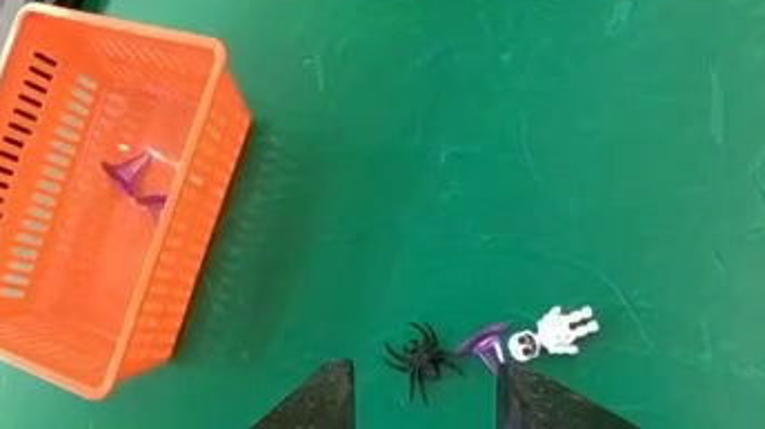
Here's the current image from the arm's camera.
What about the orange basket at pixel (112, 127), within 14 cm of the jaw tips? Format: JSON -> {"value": false}
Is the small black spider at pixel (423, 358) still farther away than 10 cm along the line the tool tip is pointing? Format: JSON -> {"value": true}
